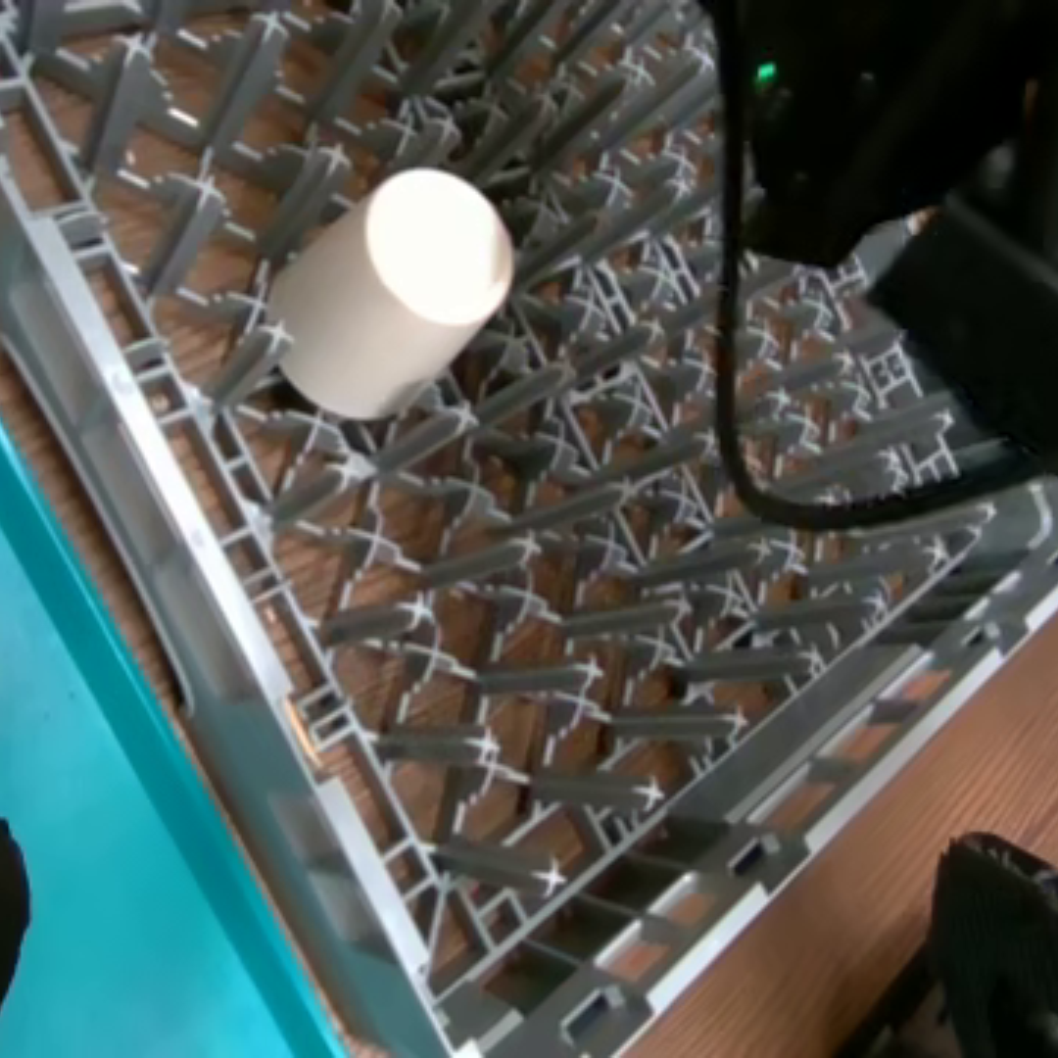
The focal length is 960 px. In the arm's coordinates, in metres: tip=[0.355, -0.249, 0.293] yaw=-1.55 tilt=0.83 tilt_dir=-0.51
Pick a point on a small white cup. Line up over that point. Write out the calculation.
Small white cup: pixel (392, 289)
Going straight down, the gripper lands at: (82, 782)
Gap right in the picture ≈ 0.065 m
Gap up in the picture ≈ 0.161 m
Picture right, in the arm's axes = (cos(yaw), sin(yaw)) = (cos(-1.55), sin(-1.55)) = (0.021, -1.000)
Picture up, in the arm's axes = (-sin(yaw), cos(yaw)) = (1.000, 0.021)
Move = gap right · picture right + gap up · picture up = 0.065 · (0.021, -1.000) + 0.161 · (1.000, 0.021) = (0.162, -0.062) m
New position = tip + move = (0.355, -0.249) + (0.162, -0.062) = (0.517, -0.311) m
Distance to move = √(0.162² + (-0.062)²) = 0.173 m
Lined up before moving (within 0.02 m)? 0.173 ≥ 0.02, so no
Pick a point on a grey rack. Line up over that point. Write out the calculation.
Grey rack: pixel (559, 692)
Going straight down, the gripper lands at: (82, 782)
Gap right in the picture ≈ 0.176 m
Gap up in the picture ≈ 0.038 m
Picture right, in the arm's axes = (cos(yaw), sin(yaw)) = (cos(-1.55), sin(-1.55)) = (0.021, -1.000)
Picture up, in the arm's axes = (-sin(yaw), cos(yaw)) = (1.000, 0.021)
Move = gap right · picture right + gap up · picture up = 0.176 · (0.021, -1.000) + 0.038 · (1.000, 0.021) = (0.042, -0.175) m
New position = tip + move = (0.355, -0.249) + (0.042, -0.175) = (0.397, -0.424) m
Distance to move = √(0.042² + (-0.175)²) = 0.180 m
Lined up before moving (within 0.02 m)? 0.180 ≥ 0.02, so no
